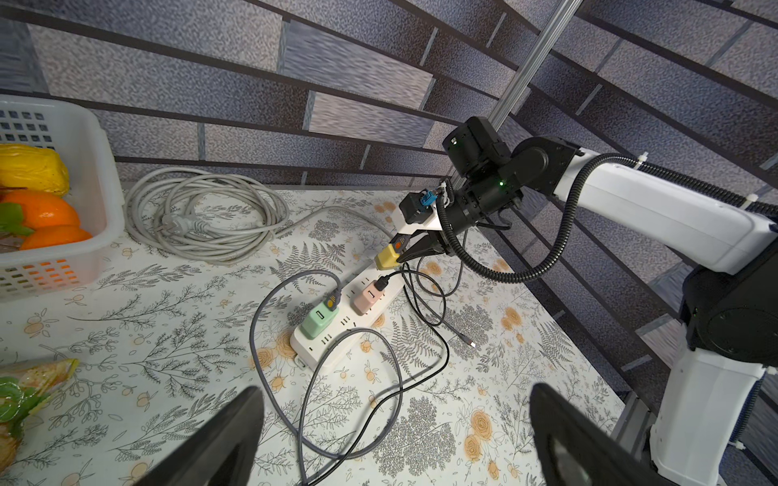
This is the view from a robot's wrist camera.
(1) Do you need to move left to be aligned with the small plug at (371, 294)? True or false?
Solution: True
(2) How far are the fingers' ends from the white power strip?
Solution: 32.1 cm
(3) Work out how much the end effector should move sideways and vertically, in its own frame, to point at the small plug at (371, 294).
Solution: 3.4 cm to the left, 17.4 cm down
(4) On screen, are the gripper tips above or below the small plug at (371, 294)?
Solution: Below
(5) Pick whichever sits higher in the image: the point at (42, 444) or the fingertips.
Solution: The fingertips
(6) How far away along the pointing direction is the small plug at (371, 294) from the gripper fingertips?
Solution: 28.3 cm
